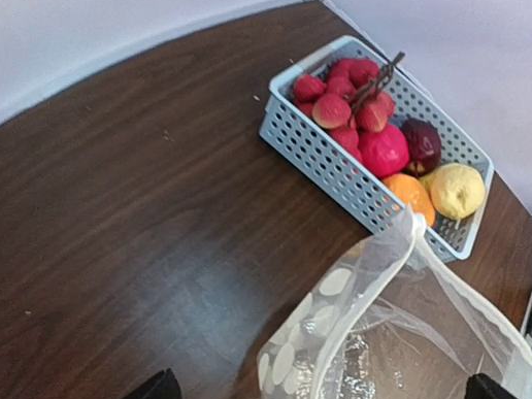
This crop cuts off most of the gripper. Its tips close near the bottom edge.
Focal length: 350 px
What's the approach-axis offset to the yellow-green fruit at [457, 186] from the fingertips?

Estimated 31.4 cm.

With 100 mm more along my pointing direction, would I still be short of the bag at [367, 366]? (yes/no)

Yes.

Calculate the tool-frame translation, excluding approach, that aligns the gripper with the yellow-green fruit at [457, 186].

Move 16.3 cm to the right and 4.1 cm down.

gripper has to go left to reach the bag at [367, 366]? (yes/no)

No.

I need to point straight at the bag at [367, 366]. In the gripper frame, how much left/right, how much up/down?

To center the bag at [367, 366] on the tool axis, the gripper moves 5.2 cm to the right and 21.0 cm down.

